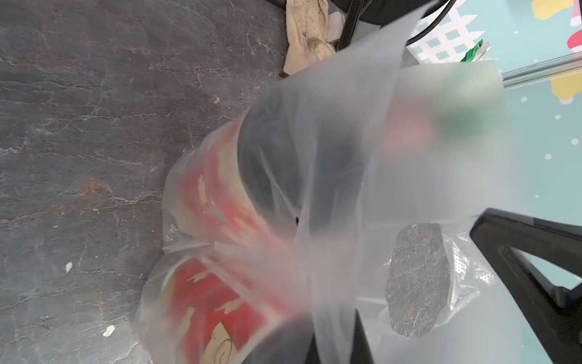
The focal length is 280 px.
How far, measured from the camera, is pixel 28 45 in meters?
0.245

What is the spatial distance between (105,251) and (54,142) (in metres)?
0.090

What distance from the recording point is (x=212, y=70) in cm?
33.5

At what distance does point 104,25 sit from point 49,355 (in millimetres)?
252

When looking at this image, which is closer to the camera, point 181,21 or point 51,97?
point 51,97

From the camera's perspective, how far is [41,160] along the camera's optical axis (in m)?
0.247

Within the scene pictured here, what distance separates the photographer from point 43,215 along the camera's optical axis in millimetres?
247

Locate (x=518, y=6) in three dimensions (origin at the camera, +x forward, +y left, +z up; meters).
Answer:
(0.529, -0.500, 0.360)

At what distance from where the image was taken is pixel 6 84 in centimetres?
23.7

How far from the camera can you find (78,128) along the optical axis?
0.261 m

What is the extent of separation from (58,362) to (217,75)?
0.888 feet

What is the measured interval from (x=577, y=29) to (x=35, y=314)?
98.6cm

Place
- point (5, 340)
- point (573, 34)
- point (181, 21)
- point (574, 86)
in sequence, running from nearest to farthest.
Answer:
point (5, 340) → point (181, 21) → point (573, 34) → point (574, 86)

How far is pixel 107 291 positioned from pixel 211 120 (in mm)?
174

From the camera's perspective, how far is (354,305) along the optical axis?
0.087 m

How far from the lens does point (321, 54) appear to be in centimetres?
43.6

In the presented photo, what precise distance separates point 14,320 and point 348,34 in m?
0.446

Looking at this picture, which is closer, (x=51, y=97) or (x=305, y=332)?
(x=305, y=332)

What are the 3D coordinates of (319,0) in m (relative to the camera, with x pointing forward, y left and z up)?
(0.421, -0.045, 0.264)

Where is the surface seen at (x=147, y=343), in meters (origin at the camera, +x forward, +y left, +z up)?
(0.268, 0.117, -0.126)

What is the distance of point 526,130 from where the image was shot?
0.680 m

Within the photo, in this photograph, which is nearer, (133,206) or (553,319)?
(553,319)

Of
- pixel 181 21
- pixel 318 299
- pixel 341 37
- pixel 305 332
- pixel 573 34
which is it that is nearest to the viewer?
pixel 318 299
